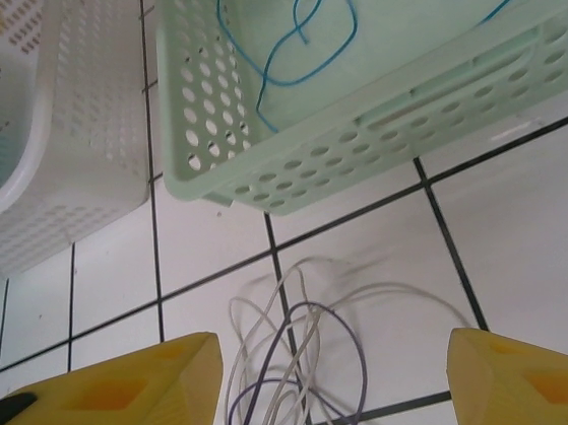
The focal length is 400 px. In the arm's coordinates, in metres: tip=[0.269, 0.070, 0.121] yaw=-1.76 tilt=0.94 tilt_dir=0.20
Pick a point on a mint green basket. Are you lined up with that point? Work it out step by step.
Mint green basket: pixel (425, 76)
Spot straight below the gripper: (448, 354)
Error right in the picture ≈ 0.024 m (as if seen from straight overhead; perspective puts the point's pixel left of the landing spot)
Error up in the picture ≈ 0.089 m
Picture right, in the arm's axes = (cos(yaw), sin(yaw)) = (cos(-1.76), sin(-1.76)) = (-0.188, -0.982)
Picture up, in the arm's axes = (-sin(yaw), cos(yaw)) = (0.982, -0.188)
Move = error right * picture right + error up * picture up = 0.024 * (-0.188, -0.982) + 0.089 * (0.982, -0.188) = (0.083, -0.040) m
Goal = tip + move = (0.269, 0.070) + (0.083, -0.040) = (0.352, 0.030) m
Distance to move = sqrt(0.083^2 + (-0.040)^2) = 0.092 m
Lined up (within 0.02 m)? 0.092 >= 0.02, so no
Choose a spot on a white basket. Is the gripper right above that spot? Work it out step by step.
White basket: pixel (73, 152)
Spot straight below the gripper: (448, 354)
Error right in the picture ≈ -0.188 m
Error up in the picture ≈ 0.118 m
Picture right, in the arm's axes = (cos(yaw), sin(yaw)) = (cos(-1.76), sin(-1.76)) = (-0.188, -0.982)
Picture up, in the arm's axes = (-sin(yaw), cos(yaw)) = (0.982, -0.188)
Move = error right * picture right + error up * picture up = -0.188 * (-0.188, -0.982) + 0.118 * (0.982, -0.188) = (0.151, 0.162) m
Goal = tip + move = (0.269, 0.070) + (0.151, 0.162) = (0.420, 0.232) m
Distance to move = sqrt(0.151^2 + 0.162^2) = 0.221 m
Lined up (within 0.02 m)? 0.221 >= 0.02, so no
